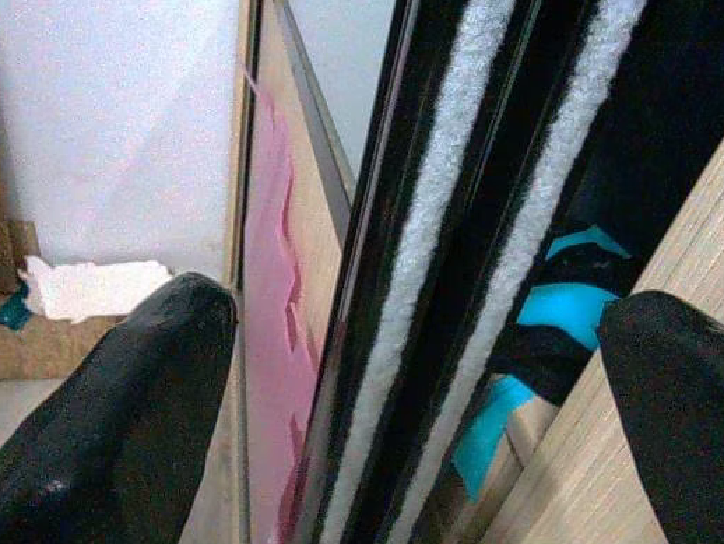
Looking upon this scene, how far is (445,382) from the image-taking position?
0.730 feet

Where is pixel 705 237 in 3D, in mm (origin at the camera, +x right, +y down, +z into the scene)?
(148, -15, 242)

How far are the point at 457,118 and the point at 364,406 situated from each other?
12.5 centimetres

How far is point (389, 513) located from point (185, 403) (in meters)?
0.233

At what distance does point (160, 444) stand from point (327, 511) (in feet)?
0.782

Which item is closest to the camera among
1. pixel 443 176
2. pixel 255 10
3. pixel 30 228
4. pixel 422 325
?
pixel 443 176

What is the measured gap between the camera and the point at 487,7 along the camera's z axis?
13.9 cm

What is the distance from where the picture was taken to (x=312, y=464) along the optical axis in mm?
288

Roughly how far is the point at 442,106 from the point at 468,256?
55mm

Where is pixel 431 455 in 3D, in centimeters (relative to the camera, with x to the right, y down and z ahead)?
(3.1, 8.3, 25.5)

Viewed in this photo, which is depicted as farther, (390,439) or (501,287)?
(390,439)

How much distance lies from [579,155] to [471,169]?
31 mm

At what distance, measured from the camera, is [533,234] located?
0.181 m

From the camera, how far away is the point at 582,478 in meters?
0.335

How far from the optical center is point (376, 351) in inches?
8.31

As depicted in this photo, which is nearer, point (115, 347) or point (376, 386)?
point (115, 347)

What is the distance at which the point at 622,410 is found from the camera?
0.096 m

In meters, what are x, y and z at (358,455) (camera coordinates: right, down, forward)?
(-0.002, 0.083, 0.256)

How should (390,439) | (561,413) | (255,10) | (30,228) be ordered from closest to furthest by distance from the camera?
(390,439) → (561,413) → (255,10) → (30,228)

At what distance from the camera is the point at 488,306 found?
19.9 cm

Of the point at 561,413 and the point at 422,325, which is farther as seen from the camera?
the point at 561,413

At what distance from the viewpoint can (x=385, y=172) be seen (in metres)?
0.180

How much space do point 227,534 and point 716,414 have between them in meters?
0.908
